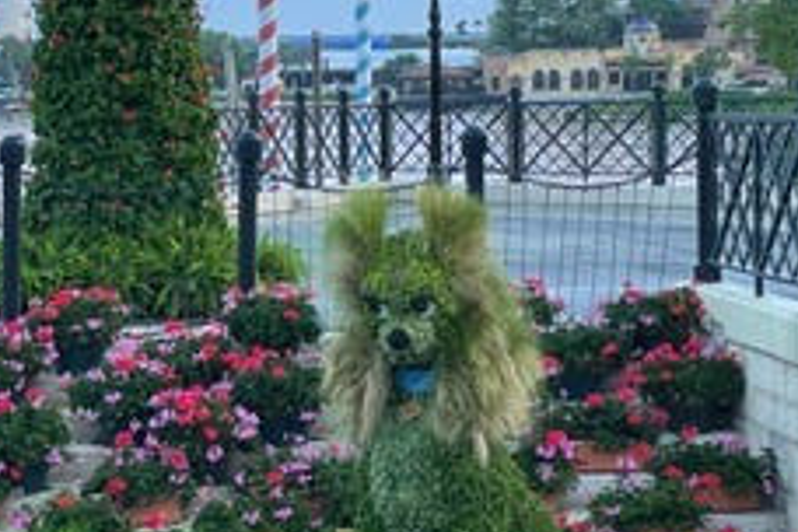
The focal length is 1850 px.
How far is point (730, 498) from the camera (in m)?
8.891
